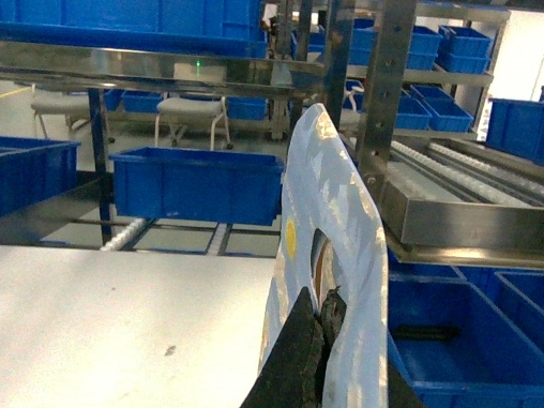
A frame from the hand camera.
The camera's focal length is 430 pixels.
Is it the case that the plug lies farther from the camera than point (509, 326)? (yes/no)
I can't tell, because I don't see any plug.
